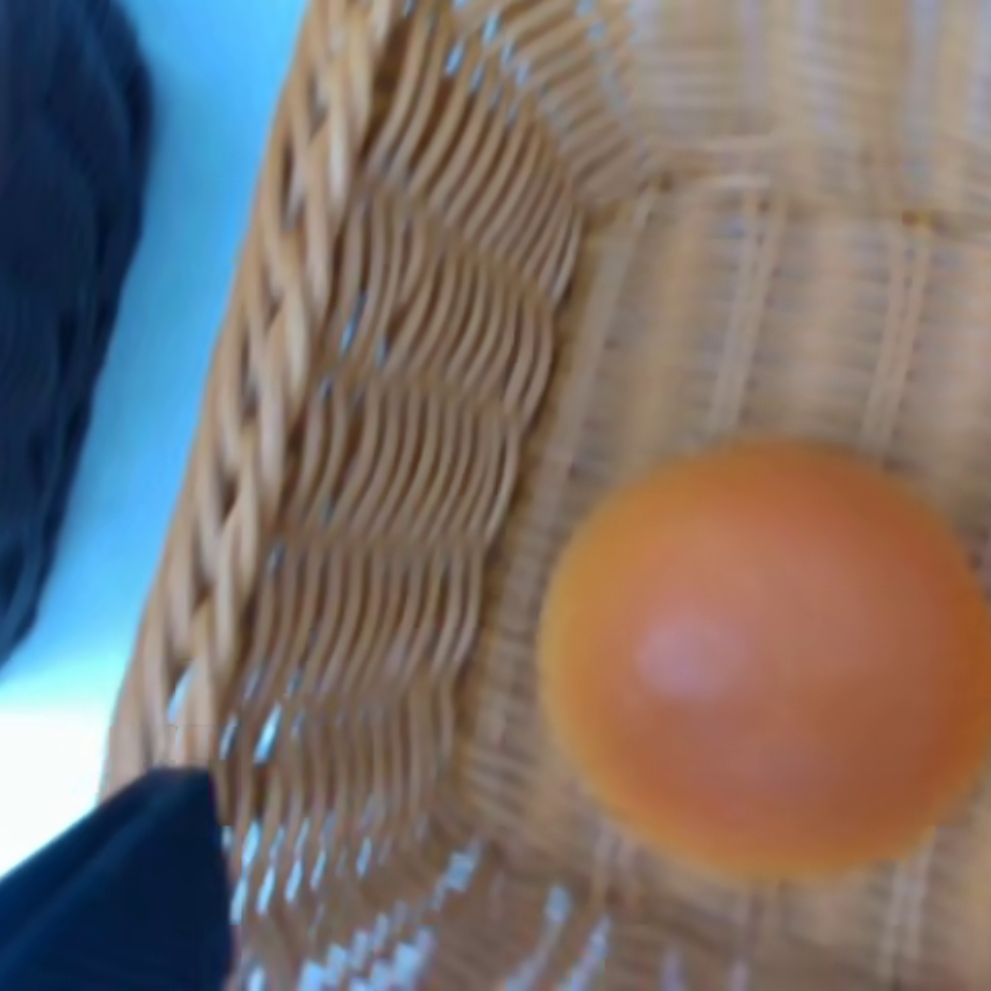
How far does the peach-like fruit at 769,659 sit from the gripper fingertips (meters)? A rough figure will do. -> 0.06
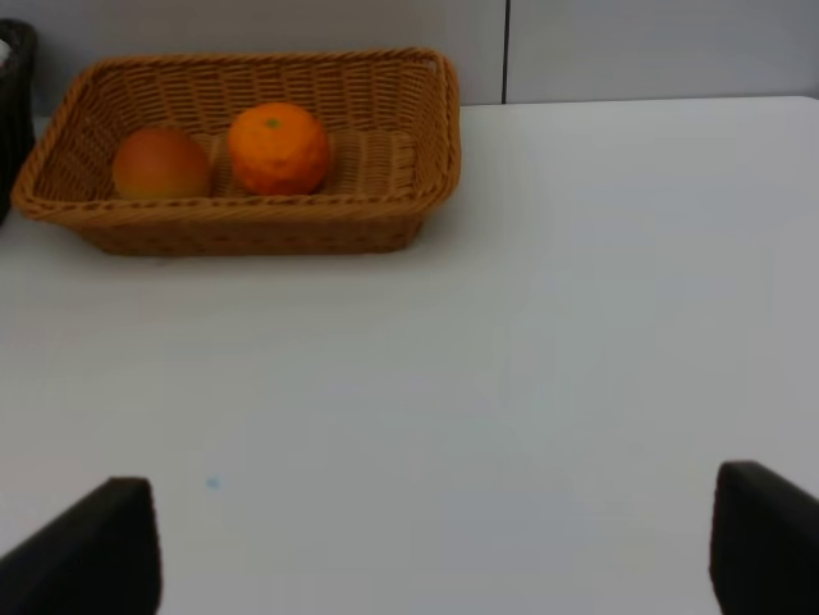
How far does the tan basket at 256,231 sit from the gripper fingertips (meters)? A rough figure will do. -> 0.43
